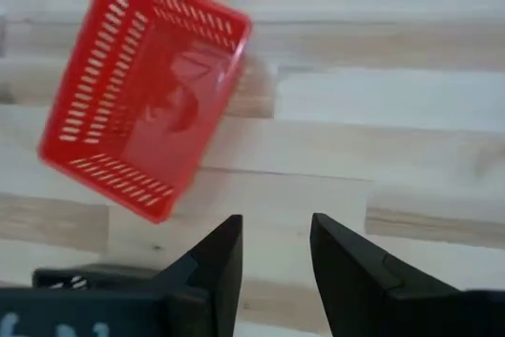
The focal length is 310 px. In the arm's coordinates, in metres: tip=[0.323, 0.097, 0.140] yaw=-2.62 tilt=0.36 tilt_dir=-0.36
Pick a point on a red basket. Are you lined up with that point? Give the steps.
Red basket: at (151, 76)
Where the gripper would land: (301, 179)
Error right in the picture ~ -0.135 m
Error up in the picture ~ 0.092 m
Picture right, in the arm's axes = (cos(yaw), sin(yaw)) = (cos(-2.62), sin(-2.62)) = (-0.867, -0.498)
Picture up, in the arm's axes = (-sin(yaw), cos(yaw)) = (0.498, -0.867)
Move = error right * picture right + error up * picture up = -0.135 * (-0.867, -0.498) + 0.092 * (0.498, -0.867) = (0.163, -0.013) m
New position = tip + move = (0.323, 0.097) + (0.163, -0.013) = (0.486, 0.084) m
Distance to move = sqrt(0.163**2 + (-0.013)**2) = 0.164 m
Lined up (within 0.02 m)? 0.164 >= 0.02, so no
